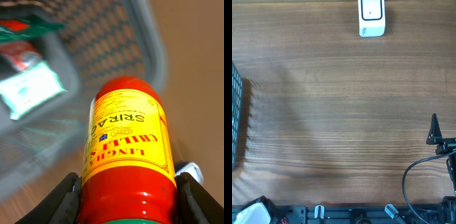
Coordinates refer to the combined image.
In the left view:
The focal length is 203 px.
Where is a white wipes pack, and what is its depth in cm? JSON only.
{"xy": [27, 90], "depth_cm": 40.9}
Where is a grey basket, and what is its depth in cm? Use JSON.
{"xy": [145, 43], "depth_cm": 35.7}
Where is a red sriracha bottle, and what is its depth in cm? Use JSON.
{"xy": [126, 149], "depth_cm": 9.0}
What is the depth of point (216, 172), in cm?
75.1
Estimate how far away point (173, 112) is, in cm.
76.9
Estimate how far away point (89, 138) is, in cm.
10.9
